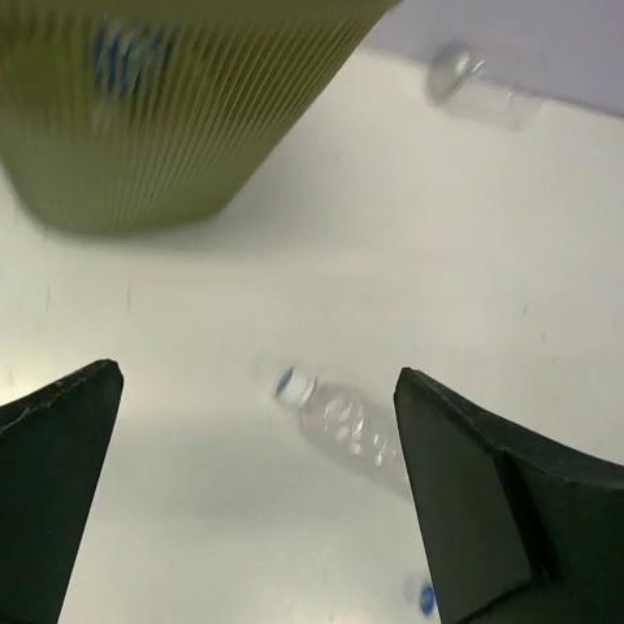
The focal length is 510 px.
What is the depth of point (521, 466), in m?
0.08
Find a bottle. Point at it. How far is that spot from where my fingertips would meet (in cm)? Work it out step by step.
Where the fingertips would meet: pixel (256, 374), depth ≈ 14.9 cm
Bottle: pixel (350, 428), depth ≈ 47.8 cm
Ahead = object depth - fingertip depth = 47.8 - 14.9 = 32.9 cm
Right of the fingertips ≈ 7.5 cm
Down from the fingertips ≈ 8.8 cm
Total distance = √(ahead² + right² + down²) = √(32.9² + 7.5² + 8.8²) = 34.9 cm
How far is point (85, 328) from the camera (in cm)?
41.9
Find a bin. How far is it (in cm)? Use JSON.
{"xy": [130, 113], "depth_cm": 24.6}
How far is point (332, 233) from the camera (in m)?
0.52
